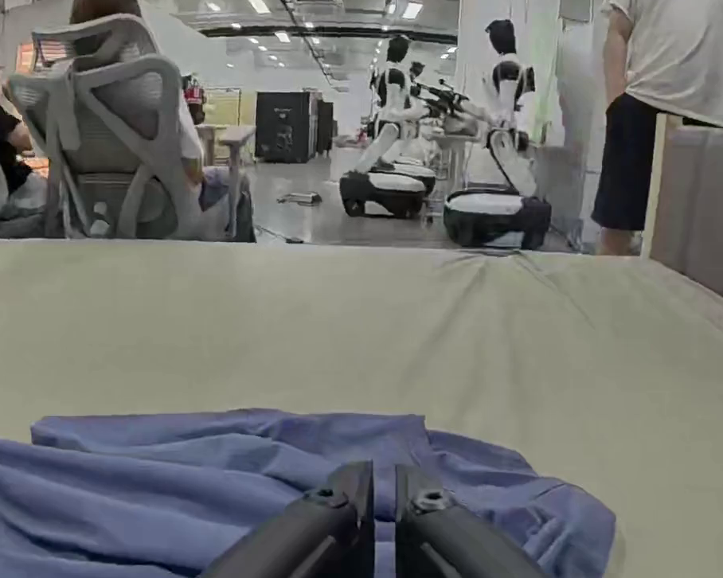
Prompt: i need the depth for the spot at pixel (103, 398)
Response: ~41.9cm

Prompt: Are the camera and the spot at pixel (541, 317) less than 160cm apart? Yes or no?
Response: yes

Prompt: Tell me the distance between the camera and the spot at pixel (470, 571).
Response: ~6.7cm

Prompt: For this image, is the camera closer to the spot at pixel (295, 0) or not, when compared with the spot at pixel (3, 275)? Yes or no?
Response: no

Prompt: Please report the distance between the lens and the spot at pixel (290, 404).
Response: ~43.8cm

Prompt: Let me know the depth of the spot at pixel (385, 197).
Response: ~359.0cm

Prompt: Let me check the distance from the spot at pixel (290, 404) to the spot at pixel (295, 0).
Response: ~788.9cm

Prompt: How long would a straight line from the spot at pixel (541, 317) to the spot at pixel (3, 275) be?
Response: ~100.7cm

